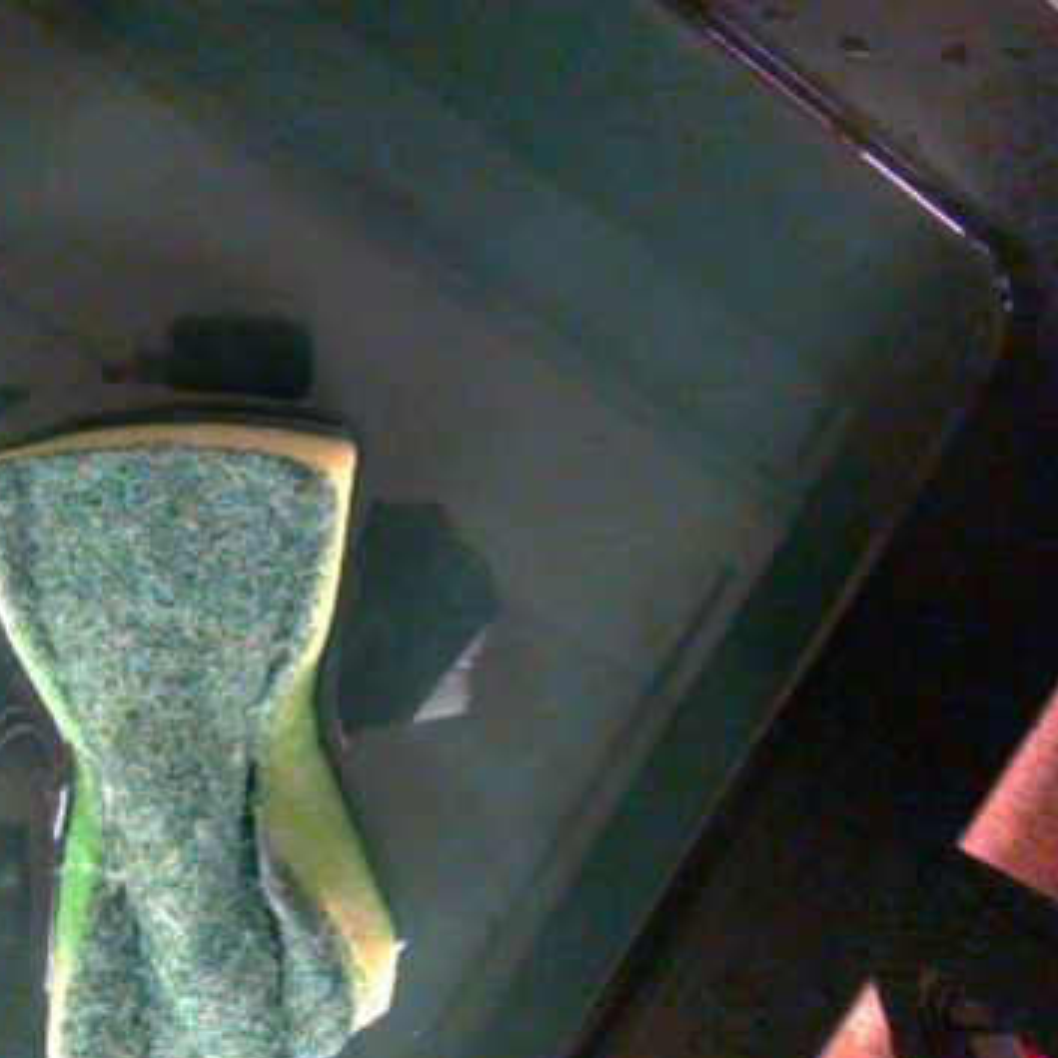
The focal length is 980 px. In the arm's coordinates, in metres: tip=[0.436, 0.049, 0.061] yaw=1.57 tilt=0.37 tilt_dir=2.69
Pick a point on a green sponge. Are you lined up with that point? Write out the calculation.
Green sponge: at (181, 720)
Where the gripper would land: (327, 720)
Error right in the picture ≈ -0.021 m
Error up in the picture ≈ 0.006 m
Picture right, in the arm's axes = (cos(yaw), sin(yaw)) = (cos(1.57), sin(1.57)) = (0.001, 1.000)
Picture up, in the arm's axes = (-sin(yaw), cos(yaw)) = (-1.000, 0.001)
Move = error right × picture right + error up × picture up = -0.021 × (0.001, 1.000) + 0.006 × (-1.000, 0.001) = (-0.006, -0.021) m
Goal = tip + move = (0.436, 0.049) + (-0.006, -0.021) = (0.430, 0.028) m
Length of the move = √((-0.006)² + (-0.021)²) = 0.022 m
Lined up (within 0.02 m)? 0.022 ≥ 0.02, so no
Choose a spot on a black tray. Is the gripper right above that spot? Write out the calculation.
Black tray: at (990, 361)
Where the gripper would land: (327, 720)
Error right in the picture ≈ 0.118 m
Error up in the picture ≈ 0.057 m
Picture right, in the arm's axes = (cos(yaw), sin(yaw)) = (cos(1.57), sin(1.57)) = (0.001, 1.000)
Picture up, in the arm's axes = (-sin(yaw), cos(yaw)) = (-1.000, 0.001)
Move = error right × picture right + error up × picture up = 0.118 × (0.001, 1.000) + 0.057 × (-1.000, 0.001) = (-0.057, 0.118) m
Goal = tip + move = (0.436, 0.049) + (-0.057, 0.118) = (0.379, 0.167) m
Length of the move = √((-0.057)² + 0.118²) = 0.131 m
Lined up (within 0.02 m)? 0.131 ≥ 0.02, so no
